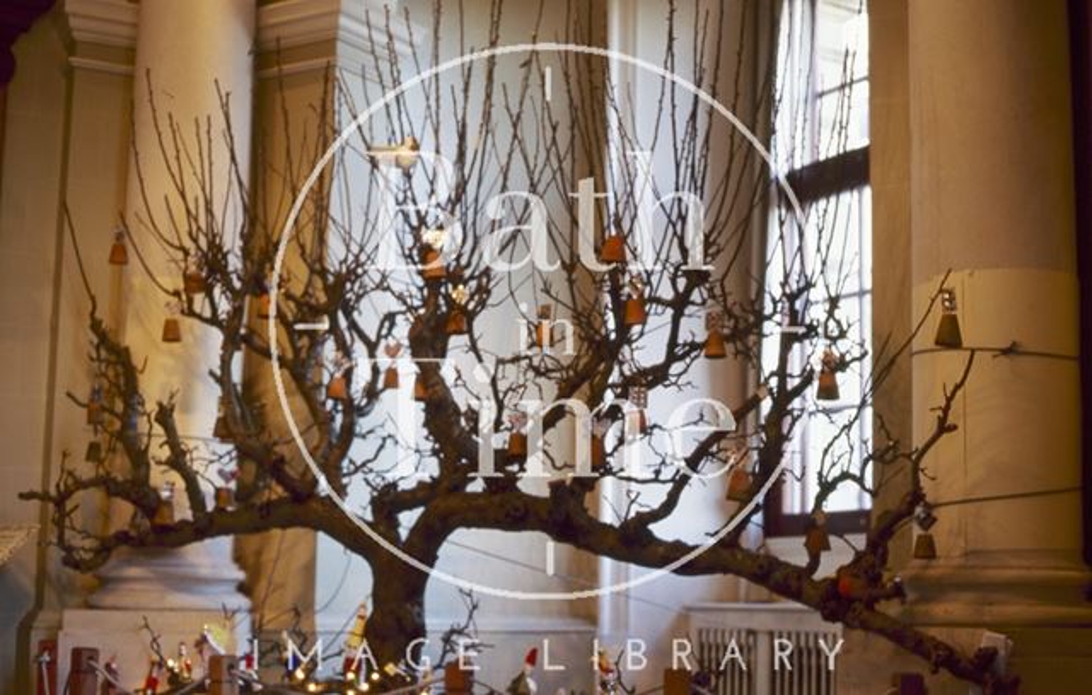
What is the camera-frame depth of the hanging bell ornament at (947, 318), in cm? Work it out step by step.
Edges: (948, 288), (948, 349)
Actual size parallel to the image plane ~ 23.9 cm
Apparent size = 349 - 288 = 61 px
Focal length ~ 2020 px
Distance = focal length * actual size / apparent size = 2020 * 23.9 / 61 = 791.4 cm
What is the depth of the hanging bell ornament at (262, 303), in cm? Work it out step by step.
Edges: (263, 282), (261, 319)
Actual size parallel to the image plane ~ 19.4 cm
Apparent size = sqrt((263 - 261)**2 + (319 - 282)**2) = 37 px
Distance = focal length * actual size / apparent size = 2020 * 19.4 / 37 = 1059.1 cm
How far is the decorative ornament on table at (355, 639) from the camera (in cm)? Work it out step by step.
Edges: (362, 601), (350, 678)
Actual size parallel to the image plane ~ 38.5 cm
Apparent size = sqrt((362 - 350)**2 + (678 - 601)**2) = 78 px
Distance = focal length * actual size / apparent size = 2020 * 38.5 / 78 = 997.1 cm
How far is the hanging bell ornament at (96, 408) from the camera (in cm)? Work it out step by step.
Edges: (95, 385), (95, 426)
Actual size parallel to the image plane ~ 22.3 cm
Apparent size = 426 - 385 = 41 px
Distance = focal length * actual size / apparent size = 2020 * 22.3 / 41 = 1098.7 cm
